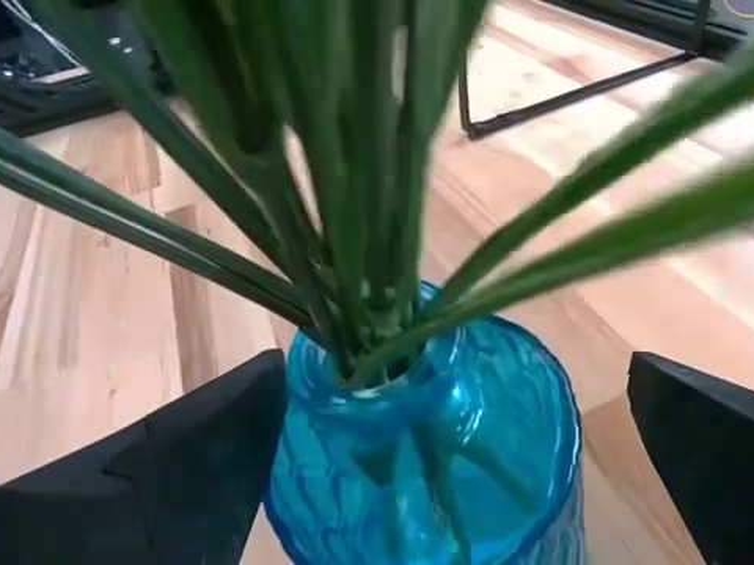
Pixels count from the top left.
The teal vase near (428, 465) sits 0.9 in from the gripper's fingertips.
